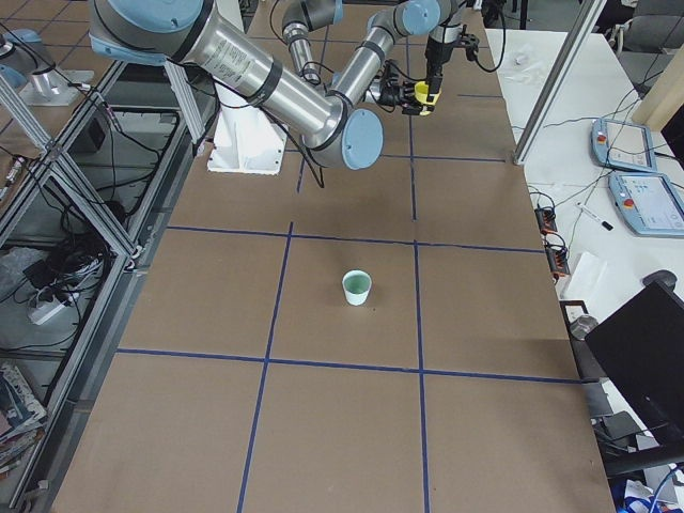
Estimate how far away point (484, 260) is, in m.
1.20
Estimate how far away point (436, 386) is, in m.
0.98
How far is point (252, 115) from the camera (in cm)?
132.3
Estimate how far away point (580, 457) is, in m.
0.89
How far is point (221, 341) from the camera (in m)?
1.05
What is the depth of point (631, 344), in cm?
85.5
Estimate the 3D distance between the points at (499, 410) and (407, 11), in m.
0.97
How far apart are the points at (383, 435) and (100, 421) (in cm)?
66.8
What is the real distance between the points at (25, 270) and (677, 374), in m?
2.56
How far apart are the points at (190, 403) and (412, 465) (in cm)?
54.1
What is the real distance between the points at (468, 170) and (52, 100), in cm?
174.4
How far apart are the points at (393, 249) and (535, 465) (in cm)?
65.3
